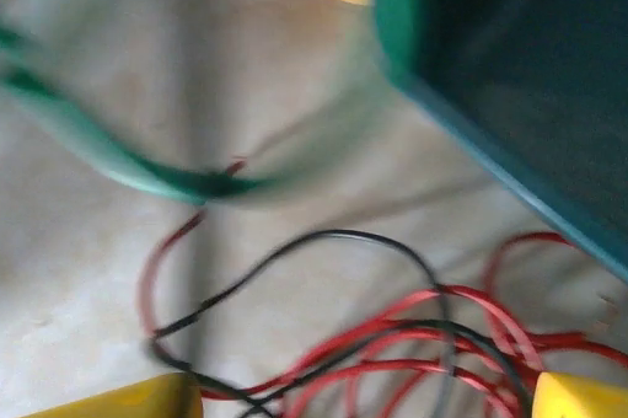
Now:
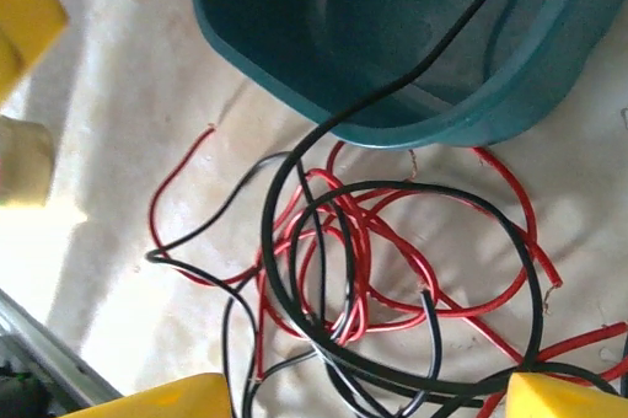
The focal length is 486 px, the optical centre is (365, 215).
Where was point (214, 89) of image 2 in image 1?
[249, 112]
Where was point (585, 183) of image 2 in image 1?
out of view
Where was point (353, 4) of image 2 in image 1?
[510, 78]
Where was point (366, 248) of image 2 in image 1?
out of view
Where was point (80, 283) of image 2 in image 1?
out of view
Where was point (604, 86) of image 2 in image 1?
out of view
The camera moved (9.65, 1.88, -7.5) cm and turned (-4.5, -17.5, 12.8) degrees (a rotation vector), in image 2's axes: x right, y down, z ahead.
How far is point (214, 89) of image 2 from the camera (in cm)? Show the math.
In image 1: (249, 112)
Lens distortion: small
Without the rotation = (249, 112) rotated by (4.5, 17.5, -12.8) degrees = (374, 87)
Parallax in x = 374 - 214 = 160 px
Pixels from centre = 374 - 365 = 9 px
Depth = (focal length * move right - pixels from centre * move ahead) / parallax = (486 * 9.65 - 9 * (-7.5)) / 160 = (4689.9 - (-67.5)) / 160 = 4757.4 / 160 = 29.7 cm
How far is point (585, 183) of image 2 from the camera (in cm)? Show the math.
In image 1: out of view, so can't triangulate
Depth by eye ~ 16.5 cm
